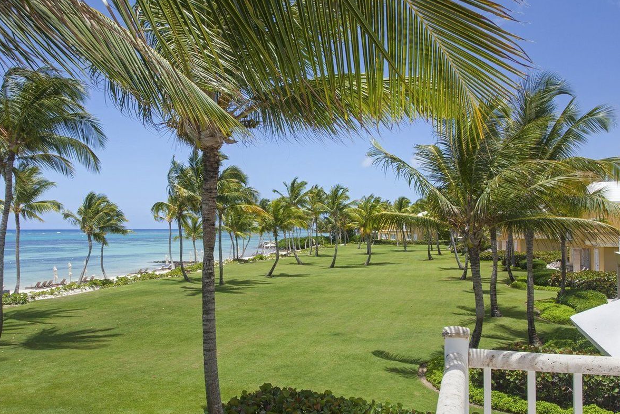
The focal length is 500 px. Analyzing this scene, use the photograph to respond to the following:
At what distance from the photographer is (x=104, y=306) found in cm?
2011

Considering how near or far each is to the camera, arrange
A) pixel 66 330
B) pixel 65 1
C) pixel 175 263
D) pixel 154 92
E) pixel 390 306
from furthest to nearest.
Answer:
1. pixel 175 263
2. pixel 390 306
3. pixel 66 330
4. pixel 154 92
5. pixel 65 1

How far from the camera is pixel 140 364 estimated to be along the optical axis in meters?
12.2

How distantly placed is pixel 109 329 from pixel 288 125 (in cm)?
1341

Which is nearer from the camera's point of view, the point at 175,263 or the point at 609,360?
the point at 609,360

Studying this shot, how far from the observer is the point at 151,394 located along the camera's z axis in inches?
387

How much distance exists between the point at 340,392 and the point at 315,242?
1803 inches

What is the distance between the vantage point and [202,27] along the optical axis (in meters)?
1.32

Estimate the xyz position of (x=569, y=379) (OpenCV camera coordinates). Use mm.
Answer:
(5339, 3553, 10453)

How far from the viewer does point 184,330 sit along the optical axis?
15942 millimetres

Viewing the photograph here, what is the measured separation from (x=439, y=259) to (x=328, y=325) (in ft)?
91.1

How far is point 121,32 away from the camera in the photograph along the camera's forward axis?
1.55 m

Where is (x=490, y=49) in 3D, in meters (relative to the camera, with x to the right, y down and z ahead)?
(0.64, -0.56, 1.81)

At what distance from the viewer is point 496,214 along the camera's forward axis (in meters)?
12.3

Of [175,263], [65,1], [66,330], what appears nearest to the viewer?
[65,1]

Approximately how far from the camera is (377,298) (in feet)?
73.1

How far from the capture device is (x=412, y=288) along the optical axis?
988 inches

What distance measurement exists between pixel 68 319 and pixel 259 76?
727 inches

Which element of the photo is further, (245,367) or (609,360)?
(245,367)

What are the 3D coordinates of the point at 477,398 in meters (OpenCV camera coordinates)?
(3.02, 3.45, 9.09)

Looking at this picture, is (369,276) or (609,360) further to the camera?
(369,276)

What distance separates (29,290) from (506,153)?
32.0 meters

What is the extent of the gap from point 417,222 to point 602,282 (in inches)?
565
